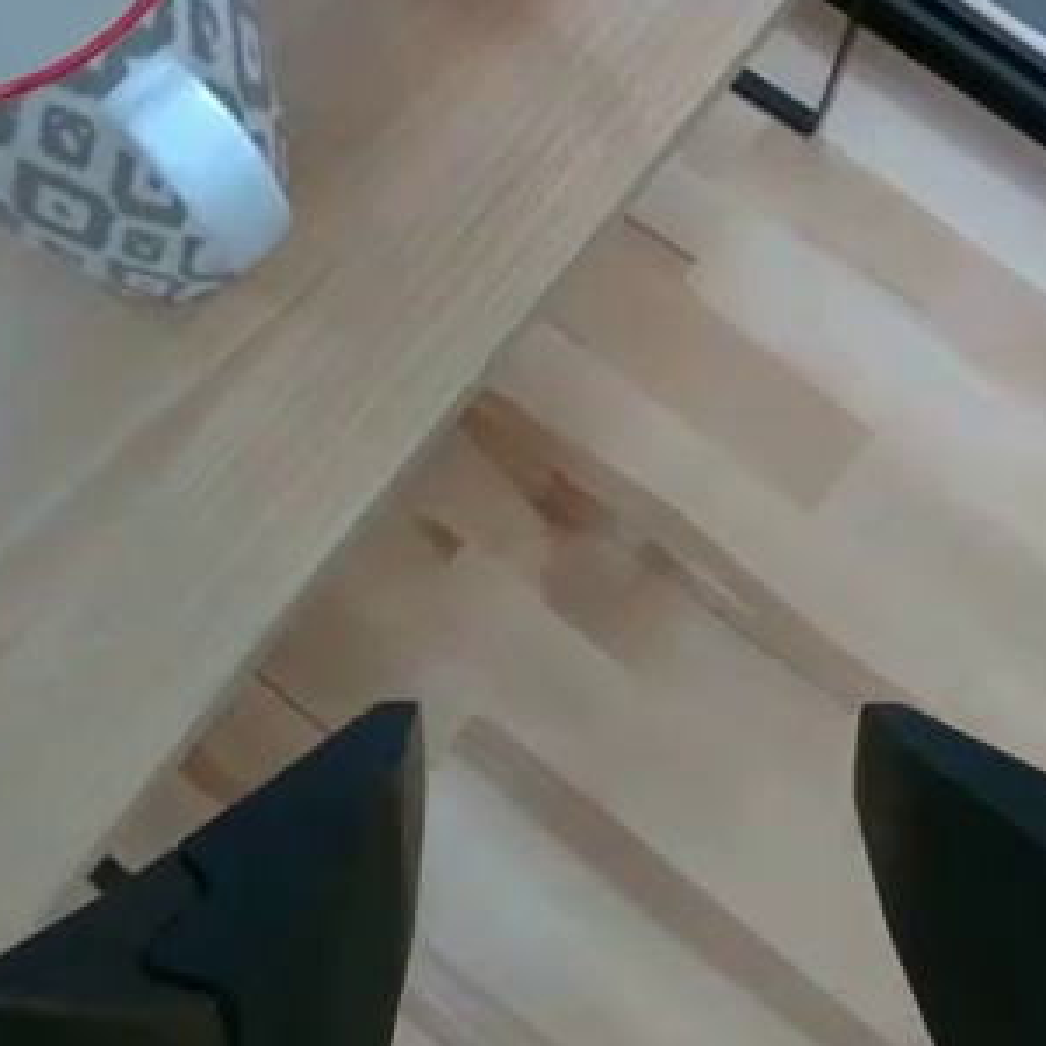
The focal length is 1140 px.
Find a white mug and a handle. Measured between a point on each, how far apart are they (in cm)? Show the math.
White mug: at (54, 54), depth ≈ 19.2 cm
Handle: at (193, 141), depth ≈ 20.2 cm
Difference across the image ≈ 2.3 cm
Depth difference = 20.2 - 19.2 = 1.0 cm
Total distance = sqrt(difference across the image^2 + depth difference^2) = sqrt(2.3^2 + 1.0^2) = 2.5 cm
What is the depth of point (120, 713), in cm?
27.5
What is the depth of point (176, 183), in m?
0.20
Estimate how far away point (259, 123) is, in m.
0.25
